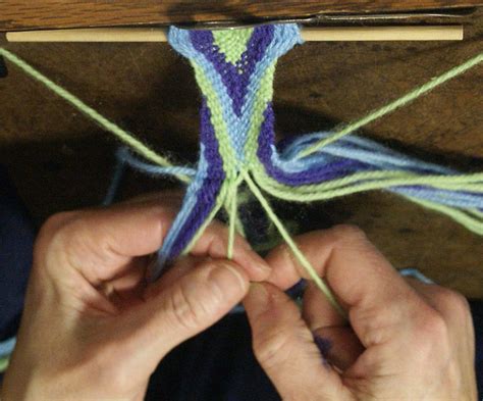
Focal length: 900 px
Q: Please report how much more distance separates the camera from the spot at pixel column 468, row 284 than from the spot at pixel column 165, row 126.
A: About 10.3cm further away.
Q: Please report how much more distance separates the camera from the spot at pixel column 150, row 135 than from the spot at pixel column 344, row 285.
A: About 6.8cm further away.
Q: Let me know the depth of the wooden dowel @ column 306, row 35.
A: It's 41.6cm away.
